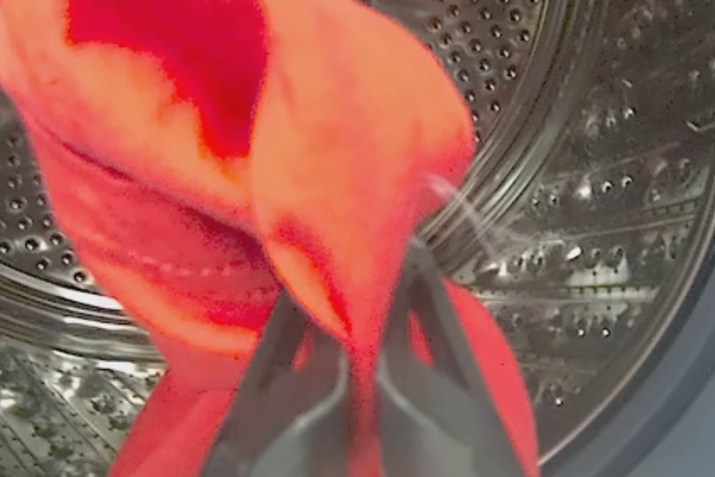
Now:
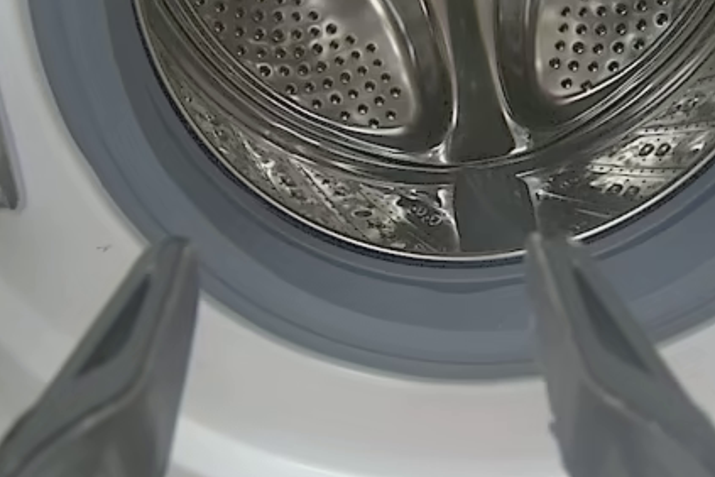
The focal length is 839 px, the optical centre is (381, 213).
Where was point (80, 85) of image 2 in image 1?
out of view
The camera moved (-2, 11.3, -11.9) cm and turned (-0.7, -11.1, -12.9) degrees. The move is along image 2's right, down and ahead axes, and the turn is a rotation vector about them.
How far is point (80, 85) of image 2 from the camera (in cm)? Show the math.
In image 1: out of view, so can't triangulate
Depth ≈ 32.8 cm
